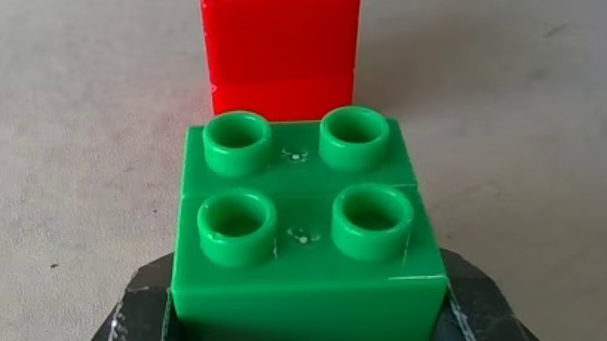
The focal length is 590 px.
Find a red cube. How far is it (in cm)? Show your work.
Location: (278, 20)
Edge pixels: (202, 24), (360, 12)
Size in pixels = √((360 - 202)² + (24 - 12)²) = 158 px
Physical size ≈ 3.0 cm
Distance = focal length · physical size / size in pixels = 590 · 3.0 / 158 = 11.2 cm
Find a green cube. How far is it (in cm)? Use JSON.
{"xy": [302, 264], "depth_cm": 7.1}
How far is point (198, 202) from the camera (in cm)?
8.2
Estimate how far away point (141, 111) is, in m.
0.15
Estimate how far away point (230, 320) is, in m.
0.07
